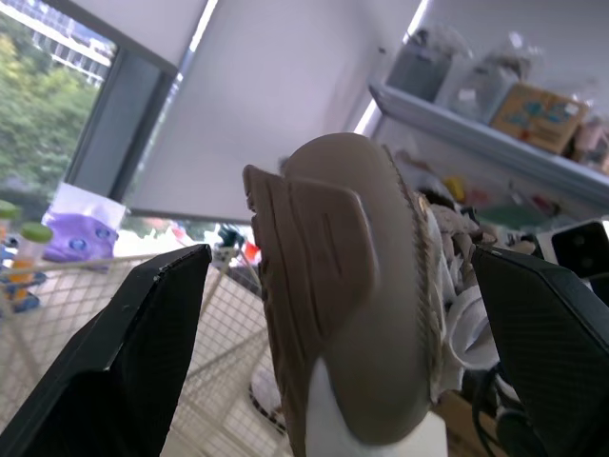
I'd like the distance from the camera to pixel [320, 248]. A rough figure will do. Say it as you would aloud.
One hundred one millimetres
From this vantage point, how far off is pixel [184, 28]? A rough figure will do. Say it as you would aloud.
Nine hundred sixty-two millimetres
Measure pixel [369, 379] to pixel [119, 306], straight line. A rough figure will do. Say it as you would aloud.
Fifty-nine millimetres
